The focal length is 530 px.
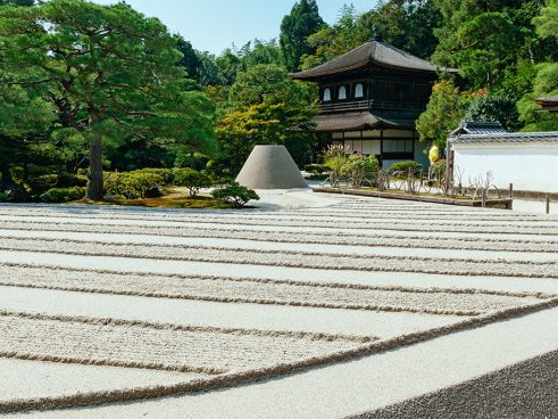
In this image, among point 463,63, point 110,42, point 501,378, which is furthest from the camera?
point 463,63

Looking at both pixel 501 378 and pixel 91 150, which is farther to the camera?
pixel 91 150

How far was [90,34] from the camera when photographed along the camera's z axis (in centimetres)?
1079

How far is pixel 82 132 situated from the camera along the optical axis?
1154 centimetres

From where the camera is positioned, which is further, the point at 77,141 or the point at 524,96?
the point at 524,96

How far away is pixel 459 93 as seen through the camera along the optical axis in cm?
2350

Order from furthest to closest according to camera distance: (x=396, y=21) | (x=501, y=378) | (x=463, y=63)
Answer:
(x=396, y=21), (x=463, y=63), (x=501, y=378)

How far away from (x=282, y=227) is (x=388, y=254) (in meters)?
2.10

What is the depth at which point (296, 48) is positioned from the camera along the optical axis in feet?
147

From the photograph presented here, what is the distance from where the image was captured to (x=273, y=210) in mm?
10321

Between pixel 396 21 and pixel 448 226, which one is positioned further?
pixel 396 21

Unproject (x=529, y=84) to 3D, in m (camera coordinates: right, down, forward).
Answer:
(9.64, -4.80, 20.13)

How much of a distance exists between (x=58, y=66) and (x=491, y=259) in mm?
10094

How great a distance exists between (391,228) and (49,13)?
8.12m

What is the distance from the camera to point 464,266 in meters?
4.43

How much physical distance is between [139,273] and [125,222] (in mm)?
3156

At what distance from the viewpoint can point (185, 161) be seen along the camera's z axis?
20.8 metres

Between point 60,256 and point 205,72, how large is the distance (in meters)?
45.2

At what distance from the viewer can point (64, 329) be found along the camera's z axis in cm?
291

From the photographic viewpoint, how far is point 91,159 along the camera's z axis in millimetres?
12171

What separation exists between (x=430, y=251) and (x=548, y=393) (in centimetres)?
282

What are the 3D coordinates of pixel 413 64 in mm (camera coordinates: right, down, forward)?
(6553, -7082, 25452)

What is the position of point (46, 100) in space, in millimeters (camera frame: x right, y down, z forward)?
(-5440, -2535, 12158)
